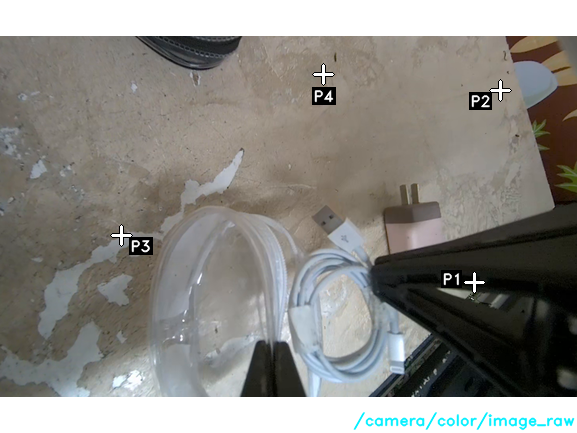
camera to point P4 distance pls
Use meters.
approximately 0.217m

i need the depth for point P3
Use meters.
approximately 0.141m

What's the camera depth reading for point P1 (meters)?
approximately 0.103m

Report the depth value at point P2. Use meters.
approximately 0.350m

